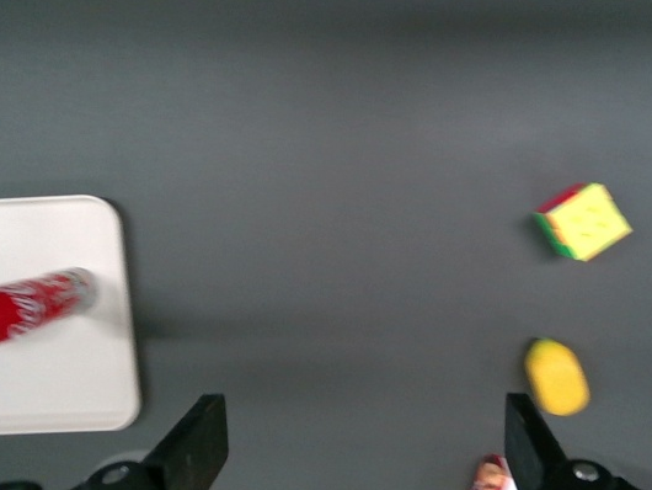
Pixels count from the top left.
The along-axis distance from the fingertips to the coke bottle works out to 276 mm.
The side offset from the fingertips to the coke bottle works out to 319 mm to the left.
